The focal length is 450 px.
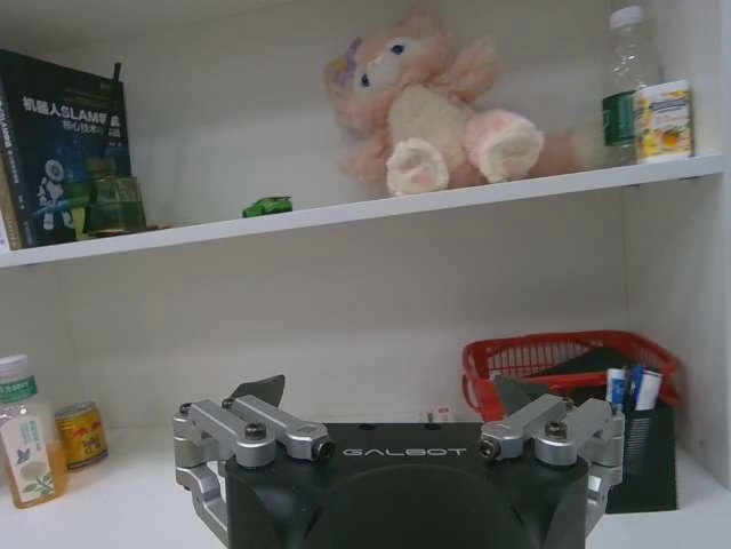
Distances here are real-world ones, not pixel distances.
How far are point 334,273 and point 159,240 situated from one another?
289 mm

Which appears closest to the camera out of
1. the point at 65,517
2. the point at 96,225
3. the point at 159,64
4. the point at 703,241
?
the point at 703,241

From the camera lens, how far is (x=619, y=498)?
0.454 m

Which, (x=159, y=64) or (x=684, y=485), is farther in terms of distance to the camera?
(x=159, y=64)

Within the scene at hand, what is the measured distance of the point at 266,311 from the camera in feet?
2.504

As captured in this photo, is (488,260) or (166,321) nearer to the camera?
(488,260)

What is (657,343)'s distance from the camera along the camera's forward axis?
593mm

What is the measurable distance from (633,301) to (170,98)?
0.788 meters

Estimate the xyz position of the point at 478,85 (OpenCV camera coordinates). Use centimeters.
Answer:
(13.8, -24.4, 55.8)

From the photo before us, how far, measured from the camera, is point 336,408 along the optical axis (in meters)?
0.768

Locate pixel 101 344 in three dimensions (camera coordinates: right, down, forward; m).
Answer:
(-0.490, 0.118, 0.824)

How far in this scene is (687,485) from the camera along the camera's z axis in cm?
48.6

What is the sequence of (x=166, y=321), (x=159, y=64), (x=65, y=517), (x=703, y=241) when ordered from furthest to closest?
(x=166, y=321), (x=159, y=64), (x=65, y=517), (x=703, y=241)

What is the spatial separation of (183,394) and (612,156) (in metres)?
0.772

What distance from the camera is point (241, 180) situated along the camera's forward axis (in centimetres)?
73.4

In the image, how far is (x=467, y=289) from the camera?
707 millimetres

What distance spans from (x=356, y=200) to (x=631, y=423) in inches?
18.51

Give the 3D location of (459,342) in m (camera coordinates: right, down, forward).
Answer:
(0.149, 0.099, 0.722)

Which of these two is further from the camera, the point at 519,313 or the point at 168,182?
the point at 168,182

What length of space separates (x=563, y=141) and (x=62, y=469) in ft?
2.744

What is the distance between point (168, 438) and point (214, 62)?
2.068 feet

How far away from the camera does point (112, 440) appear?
0.788 metres

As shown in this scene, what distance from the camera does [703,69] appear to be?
0.436 m
